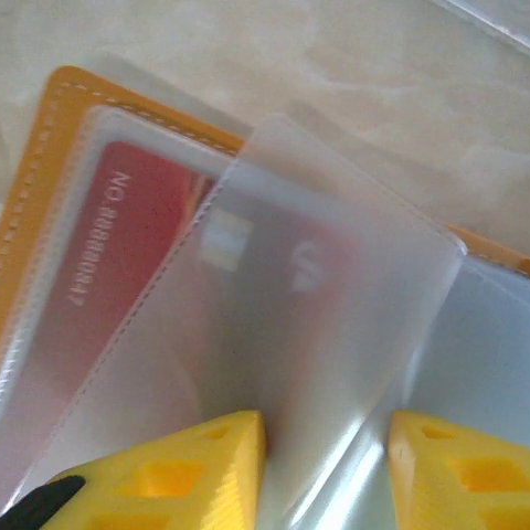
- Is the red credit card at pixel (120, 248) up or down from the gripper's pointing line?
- up
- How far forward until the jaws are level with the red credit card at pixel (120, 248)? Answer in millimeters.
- 11 mm
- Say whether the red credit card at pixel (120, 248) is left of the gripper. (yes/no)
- yes
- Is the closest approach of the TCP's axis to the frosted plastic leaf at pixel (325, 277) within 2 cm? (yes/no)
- no
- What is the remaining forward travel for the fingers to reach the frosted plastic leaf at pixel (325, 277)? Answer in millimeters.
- 7 mm
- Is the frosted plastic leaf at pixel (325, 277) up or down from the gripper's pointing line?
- up
